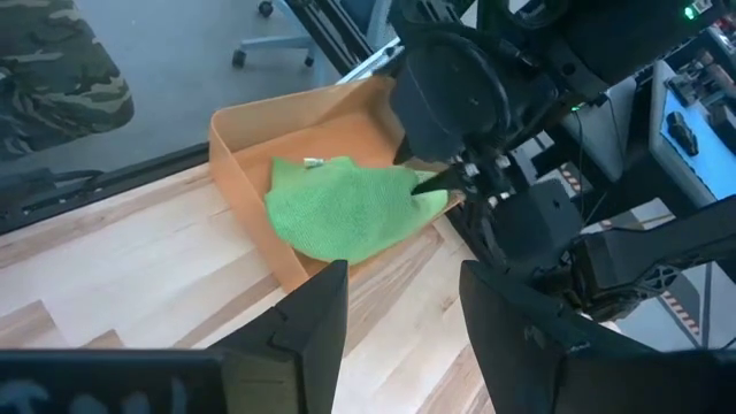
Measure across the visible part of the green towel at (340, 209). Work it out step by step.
Physical span: about 14.1 cm
Endpoints: (263, 197), (427, 223)
Apparent span = sqrt((427 - 263)^2 + (223 - 197)^2) = 166 px
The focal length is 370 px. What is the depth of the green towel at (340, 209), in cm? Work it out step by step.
Depth = focal length * physical span / apparent span = 370 * 14.1 / 166 = 31.4 cm
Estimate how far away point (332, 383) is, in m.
0.09
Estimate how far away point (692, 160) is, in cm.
71.7
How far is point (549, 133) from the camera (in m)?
0.76
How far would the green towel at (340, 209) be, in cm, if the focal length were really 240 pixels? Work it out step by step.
Depth = focal length * physical span / apparent span = 240 * 14.1 / 166 = 20.4 cm
